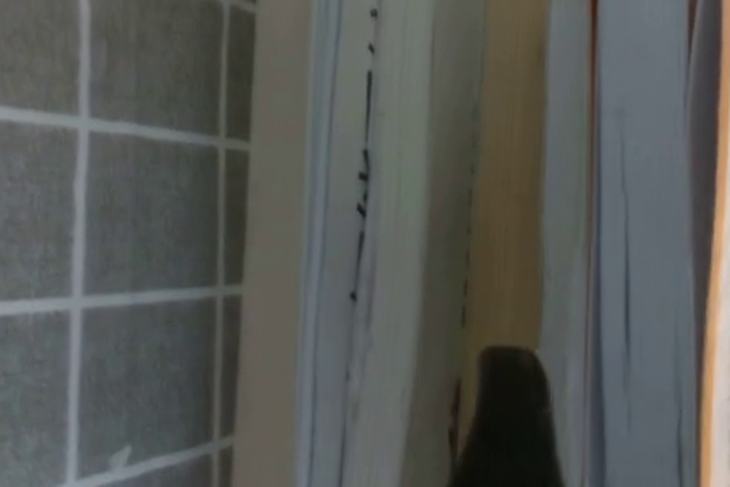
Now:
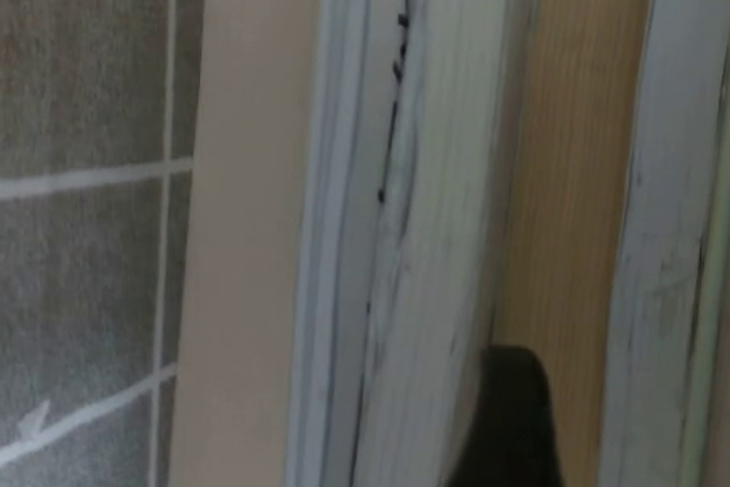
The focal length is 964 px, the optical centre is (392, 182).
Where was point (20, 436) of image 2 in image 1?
[110, 468]
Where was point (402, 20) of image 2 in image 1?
[362, 176]
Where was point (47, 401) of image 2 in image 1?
[129, 446]
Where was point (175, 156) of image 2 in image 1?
[226, 283]
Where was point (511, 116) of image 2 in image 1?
[453, 240]
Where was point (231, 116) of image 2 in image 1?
[266, 254]
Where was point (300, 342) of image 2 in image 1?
[296, 402]
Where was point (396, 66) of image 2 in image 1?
[360, 207]
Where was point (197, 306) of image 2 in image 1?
[246, 393]
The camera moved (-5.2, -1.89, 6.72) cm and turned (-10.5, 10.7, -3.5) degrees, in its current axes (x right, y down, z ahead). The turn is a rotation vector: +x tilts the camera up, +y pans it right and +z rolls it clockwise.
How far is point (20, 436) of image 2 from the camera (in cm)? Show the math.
In image 1: (110, 468)
Lens distortion: small
With the camera's turn undone = (110, 468) rotated by (10.5, -10.7, 3.5) degrees = (-98, 274)
Disparity in y = 274 - 436 = -162 px
Pixels from centre = 274 - 182 = 92 px
Depth = (focal length × move down - pixels from centre × move ahead) / disparity = (964 × (-1.89) - 92 × 6.72) / (-162) = (-1821.96 - 618.24) / (-162) = -2440.2 / (-162) = 15.1 cm
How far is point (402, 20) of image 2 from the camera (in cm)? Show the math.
In image 1: (362, 176)
Lens distortion: small
With the camera's turn undone = (362, 176) rotated by (10.5, -10.7, 3.5) degrees = (182, -13)
Disparity in x = 182 - 402 = -220 px
Pixels from centre = 182 - 392 = -210 px
Depth = (focal length × move right - pixels from centre × move ahead) / disparity = (964 × (-5.2) - (-210) × 6.72) / (-220) = (-5012.8 - (-1411.2)) / (-220) = -3601.6 / (-220) = 16.4 cm
